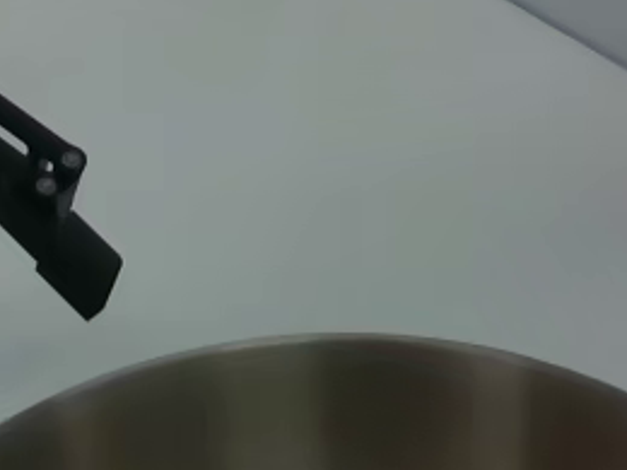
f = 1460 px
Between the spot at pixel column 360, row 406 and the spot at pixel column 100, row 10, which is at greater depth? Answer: The spot at pixel column 100, row 10
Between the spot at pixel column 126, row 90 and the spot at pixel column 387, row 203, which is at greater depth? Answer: The spot at pixel column 126, row 90
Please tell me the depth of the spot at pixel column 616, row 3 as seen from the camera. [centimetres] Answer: 67.5 cm
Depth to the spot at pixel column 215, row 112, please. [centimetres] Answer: 67.8 cm
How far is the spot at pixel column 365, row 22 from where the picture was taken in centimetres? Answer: 74.9 cm
